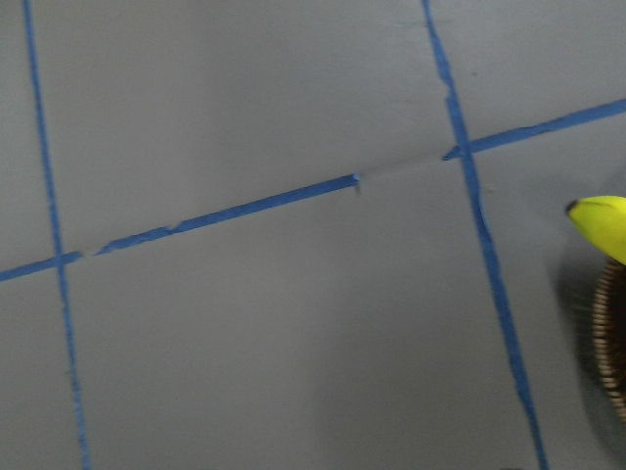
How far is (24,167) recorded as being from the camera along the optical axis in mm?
472

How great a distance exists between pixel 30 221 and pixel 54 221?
3.0 centimetres

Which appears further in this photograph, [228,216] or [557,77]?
[228,216]

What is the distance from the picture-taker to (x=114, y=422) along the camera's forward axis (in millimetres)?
424

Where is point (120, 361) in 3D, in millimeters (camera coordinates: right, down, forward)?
(-183, 121, 427)

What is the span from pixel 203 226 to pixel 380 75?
204 millimetres

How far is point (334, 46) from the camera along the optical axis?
1.289 ft

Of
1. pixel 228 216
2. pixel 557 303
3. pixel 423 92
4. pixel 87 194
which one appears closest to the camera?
pixel 557 303

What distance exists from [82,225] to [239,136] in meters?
0.184

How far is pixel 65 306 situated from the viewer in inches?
17.61

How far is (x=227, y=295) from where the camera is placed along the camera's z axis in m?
0.404

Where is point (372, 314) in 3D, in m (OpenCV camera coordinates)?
(0.047, 0.067, 0.370)

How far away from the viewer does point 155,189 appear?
43.0 centimetres

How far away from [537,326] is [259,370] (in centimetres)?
22.6

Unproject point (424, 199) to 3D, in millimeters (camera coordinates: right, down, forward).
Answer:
(89, -28, 364)

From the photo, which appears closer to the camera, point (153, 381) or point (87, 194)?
point (153, 381)

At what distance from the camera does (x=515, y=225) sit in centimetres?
34.5

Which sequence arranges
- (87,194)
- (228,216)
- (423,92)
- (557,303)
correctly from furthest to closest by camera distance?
(87,194) → (228,216) → (423,92) → (557,303)

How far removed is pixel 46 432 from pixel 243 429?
21.0cm

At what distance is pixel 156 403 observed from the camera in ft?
1.359

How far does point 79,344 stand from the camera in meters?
0.440

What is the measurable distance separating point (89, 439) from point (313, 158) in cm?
34.0
